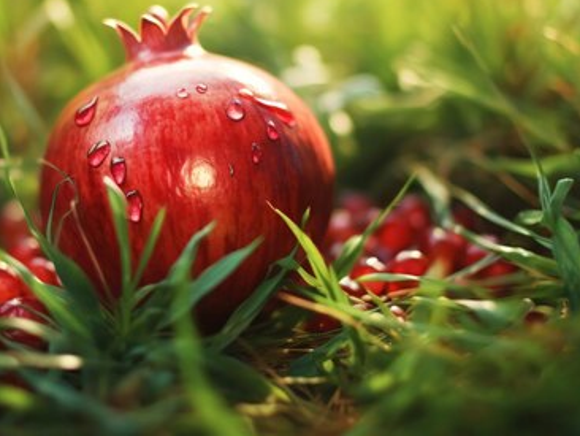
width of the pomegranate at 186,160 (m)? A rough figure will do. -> approx. 0.09 m
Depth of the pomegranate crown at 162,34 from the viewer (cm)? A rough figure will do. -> approx. 41 cm
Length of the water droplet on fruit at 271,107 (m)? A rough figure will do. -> approx. 0.02 m
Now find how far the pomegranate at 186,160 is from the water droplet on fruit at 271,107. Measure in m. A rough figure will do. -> approx. 0.04 m
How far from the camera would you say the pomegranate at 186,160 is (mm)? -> approx. 368 mm
